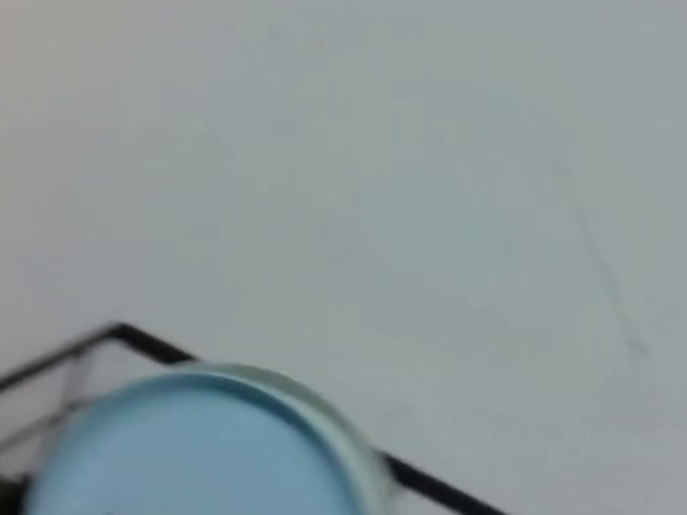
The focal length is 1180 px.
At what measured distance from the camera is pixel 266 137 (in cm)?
73.1

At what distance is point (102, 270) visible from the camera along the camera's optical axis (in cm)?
79.5

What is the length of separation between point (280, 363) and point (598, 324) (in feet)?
0.68

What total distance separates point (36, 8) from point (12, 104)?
0.07 meters

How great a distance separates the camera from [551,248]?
0.68 metres

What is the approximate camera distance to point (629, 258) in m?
0.67

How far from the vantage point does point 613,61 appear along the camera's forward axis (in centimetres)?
64.6

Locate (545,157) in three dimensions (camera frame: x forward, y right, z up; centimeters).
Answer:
(67.1, 11.5, 5.7)

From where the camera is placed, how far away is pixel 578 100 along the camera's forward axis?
25.90 inches

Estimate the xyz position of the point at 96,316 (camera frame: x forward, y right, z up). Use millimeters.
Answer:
(805, -166, -40)

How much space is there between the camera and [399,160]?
27.71 inches

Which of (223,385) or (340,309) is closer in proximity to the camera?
(223,385)

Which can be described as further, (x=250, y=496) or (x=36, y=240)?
(x=36, y=240)

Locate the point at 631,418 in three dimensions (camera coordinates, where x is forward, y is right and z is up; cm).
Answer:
(69.0, 16.9, -9.5)

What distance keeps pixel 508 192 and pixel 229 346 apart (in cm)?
21.4

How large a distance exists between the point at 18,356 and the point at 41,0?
244 mm

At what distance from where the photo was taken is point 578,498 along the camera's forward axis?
28.10 inches

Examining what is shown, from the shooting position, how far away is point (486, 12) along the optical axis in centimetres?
66.6

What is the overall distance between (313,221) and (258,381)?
0.14 m

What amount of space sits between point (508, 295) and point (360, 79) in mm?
156

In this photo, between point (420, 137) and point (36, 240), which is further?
point (36, 240)
